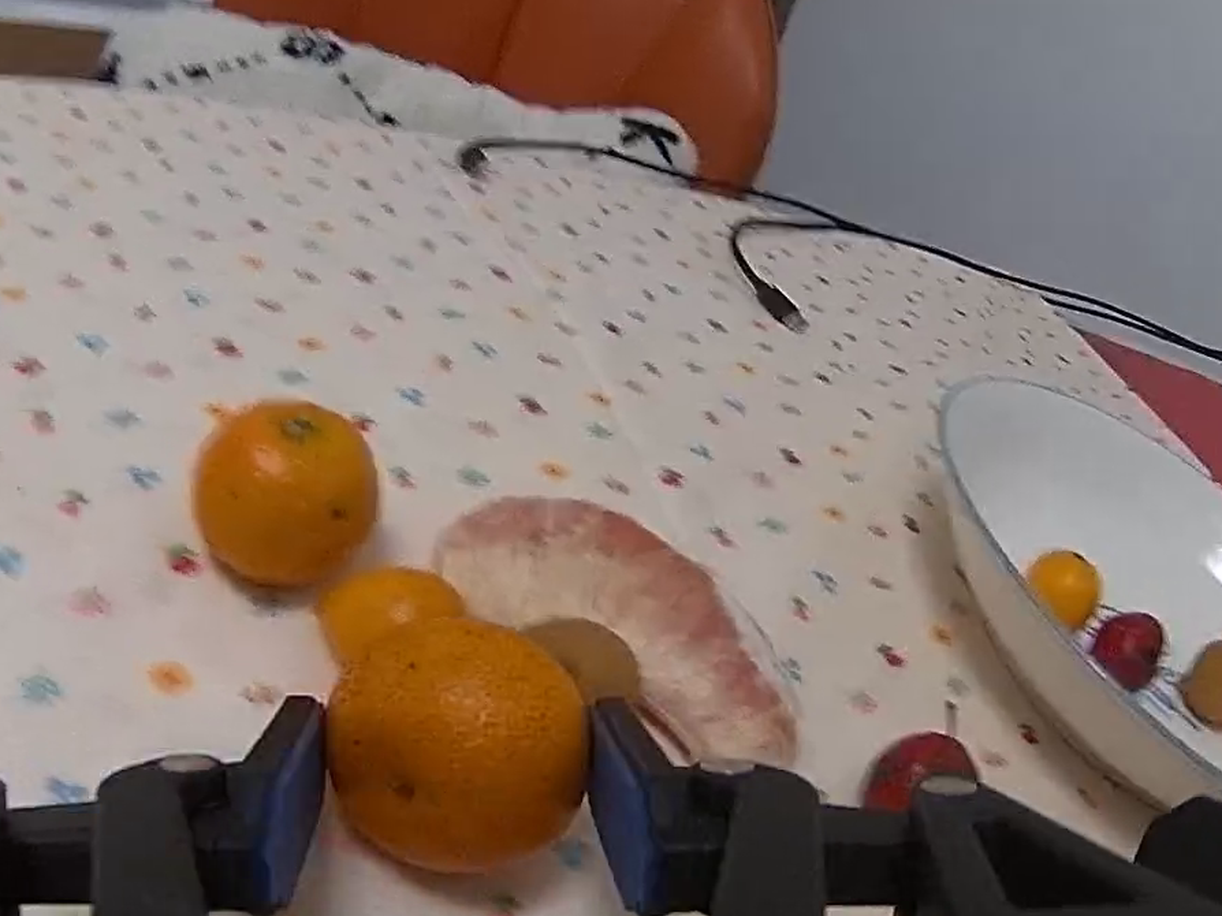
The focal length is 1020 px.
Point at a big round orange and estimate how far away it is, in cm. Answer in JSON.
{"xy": [457, 762], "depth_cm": 13.6}
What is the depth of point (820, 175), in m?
1.576
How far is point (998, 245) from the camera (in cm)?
119.8
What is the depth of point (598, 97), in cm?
83.0
